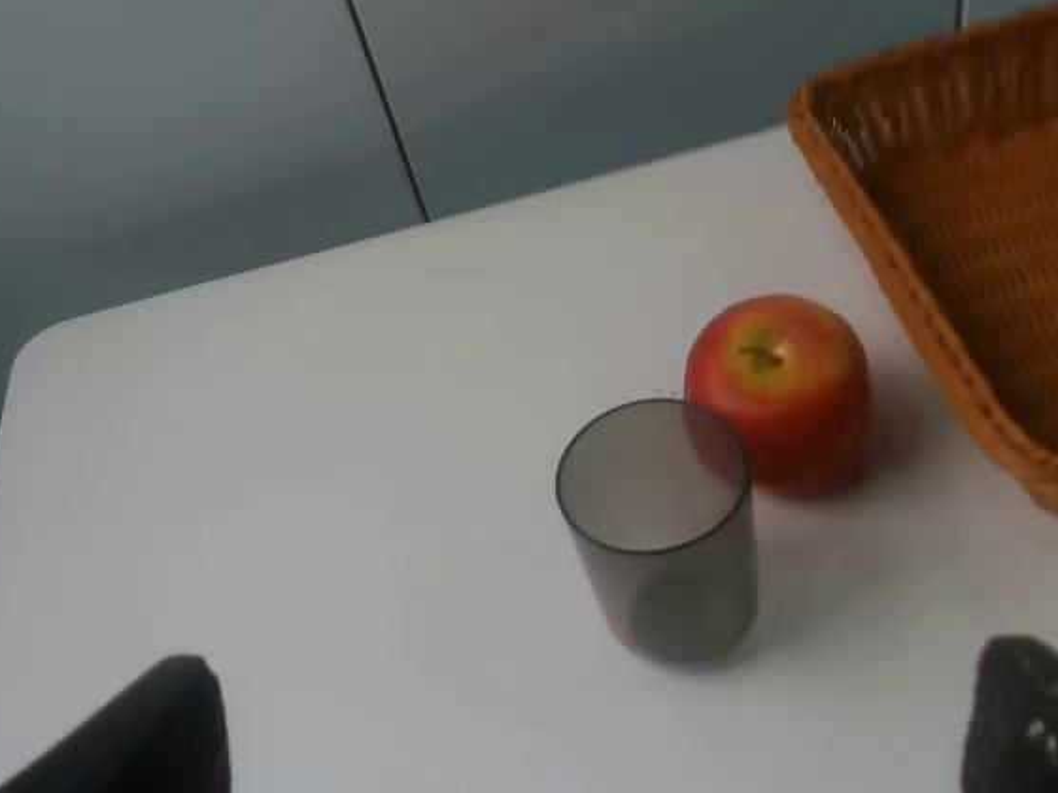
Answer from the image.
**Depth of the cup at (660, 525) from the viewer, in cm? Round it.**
45cm.

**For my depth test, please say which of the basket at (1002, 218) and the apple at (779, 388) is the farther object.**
The basket.

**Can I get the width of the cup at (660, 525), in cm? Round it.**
6cm.

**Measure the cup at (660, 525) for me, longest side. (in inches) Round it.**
4in.

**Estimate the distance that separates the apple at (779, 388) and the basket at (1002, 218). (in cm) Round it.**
21cm.

